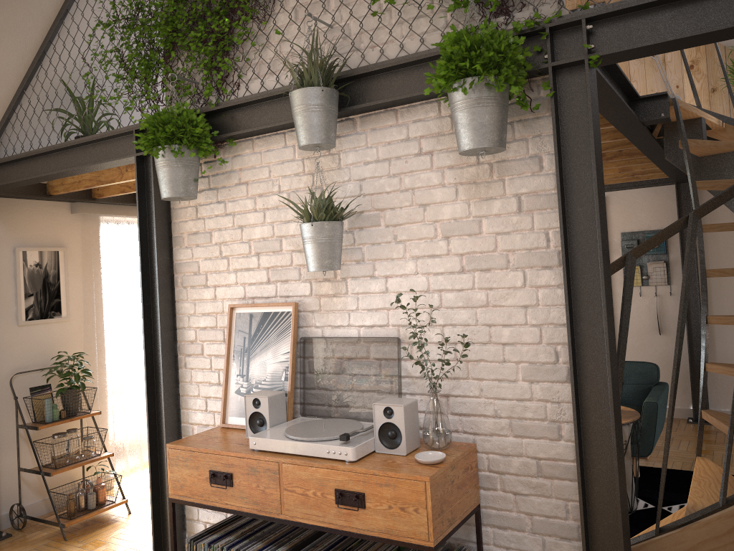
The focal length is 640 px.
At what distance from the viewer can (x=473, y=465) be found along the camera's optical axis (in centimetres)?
244

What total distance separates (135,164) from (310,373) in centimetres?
150

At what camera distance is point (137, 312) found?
551cm

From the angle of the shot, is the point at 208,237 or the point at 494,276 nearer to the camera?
the point at 494,276

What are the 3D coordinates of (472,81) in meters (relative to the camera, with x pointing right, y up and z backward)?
(0.37, 0.58, -2.19)

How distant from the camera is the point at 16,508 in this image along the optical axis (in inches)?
180

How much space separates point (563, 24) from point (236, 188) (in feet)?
5.57

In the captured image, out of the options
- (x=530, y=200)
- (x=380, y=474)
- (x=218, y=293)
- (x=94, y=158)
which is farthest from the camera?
(x=94, y=158)

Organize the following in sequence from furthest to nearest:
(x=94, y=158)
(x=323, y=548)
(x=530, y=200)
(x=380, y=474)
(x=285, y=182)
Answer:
(x=94, y=158) → (x=285, y=182) → (x=323, y=548) → (x=530, y=200) → (x=380, y=474)

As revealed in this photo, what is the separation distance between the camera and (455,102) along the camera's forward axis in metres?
2.28

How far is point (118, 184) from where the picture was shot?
4980 millimetres

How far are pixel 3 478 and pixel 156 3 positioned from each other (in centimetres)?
349

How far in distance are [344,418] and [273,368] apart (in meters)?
0.41

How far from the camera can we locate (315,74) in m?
2.61

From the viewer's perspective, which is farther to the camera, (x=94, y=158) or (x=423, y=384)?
(x=94, y=158)

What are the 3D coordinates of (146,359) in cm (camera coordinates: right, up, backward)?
(-117, -59, -337)

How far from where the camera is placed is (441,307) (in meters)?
2.59

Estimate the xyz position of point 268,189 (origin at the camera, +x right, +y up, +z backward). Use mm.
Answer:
(-474, 286, -3057)

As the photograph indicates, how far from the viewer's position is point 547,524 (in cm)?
237

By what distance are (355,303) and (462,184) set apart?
2.33 feet

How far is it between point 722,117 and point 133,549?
462 centimetres

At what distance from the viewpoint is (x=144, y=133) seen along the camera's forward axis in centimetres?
307

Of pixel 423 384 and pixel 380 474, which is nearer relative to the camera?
pixel 380 474
